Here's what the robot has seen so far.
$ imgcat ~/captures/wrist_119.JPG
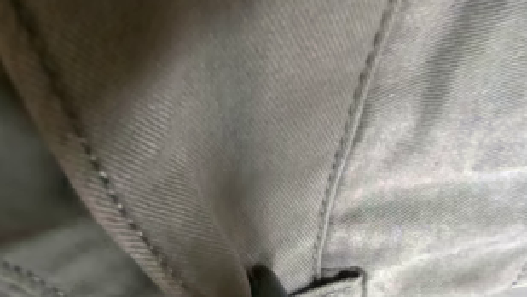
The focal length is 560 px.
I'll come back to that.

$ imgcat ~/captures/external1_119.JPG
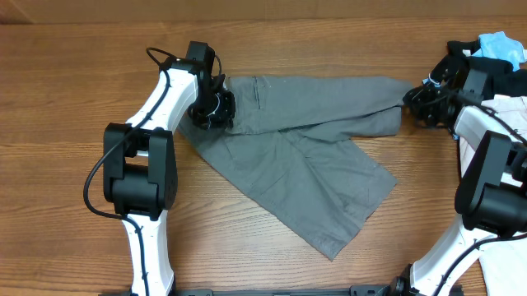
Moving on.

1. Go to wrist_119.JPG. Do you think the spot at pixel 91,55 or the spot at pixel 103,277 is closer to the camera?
The spot at pixel 91,55.
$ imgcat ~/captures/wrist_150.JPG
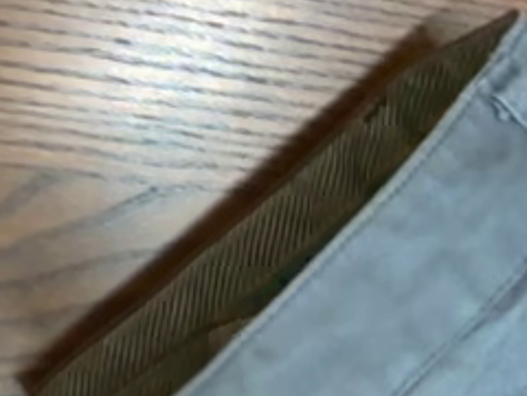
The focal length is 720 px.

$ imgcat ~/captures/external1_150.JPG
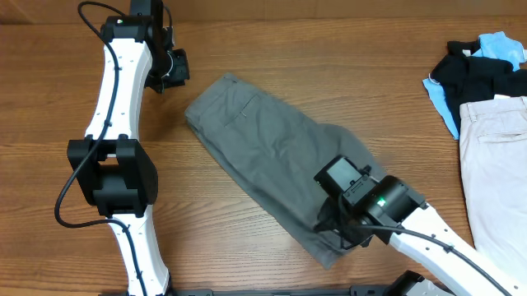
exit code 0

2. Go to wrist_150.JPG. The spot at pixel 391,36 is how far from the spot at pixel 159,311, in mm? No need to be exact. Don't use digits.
One hundred seven millimetres.
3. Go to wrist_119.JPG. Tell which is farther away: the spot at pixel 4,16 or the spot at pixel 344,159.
The spot at pixel 344,159.
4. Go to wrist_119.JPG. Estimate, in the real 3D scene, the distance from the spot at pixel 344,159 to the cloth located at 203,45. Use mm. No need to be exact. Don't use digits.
Forty-two millimetres.
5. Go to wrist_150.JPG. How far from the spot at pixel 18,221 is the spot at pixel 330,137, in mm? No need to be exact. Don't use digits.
Ninety-five millimetres.
